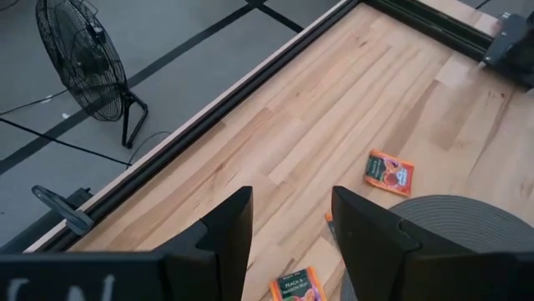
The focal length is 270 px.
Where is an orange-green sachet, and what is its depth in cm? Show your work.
Pixel: (388, 170)
Edge pixels: (367, 164), (411, 181)
Size in the image = sqrt((411 - 367)^2 + (181 - 164)^2) = 47 px
Real size: about 7.4 cm
Depth = focal length * real size / size in the image = 270 * 7.4 / 47 = 42.5 cm
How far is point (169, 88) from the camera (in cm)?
157.6
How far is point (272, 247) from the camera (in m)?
0.384
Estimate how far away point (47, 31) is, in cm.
115.0
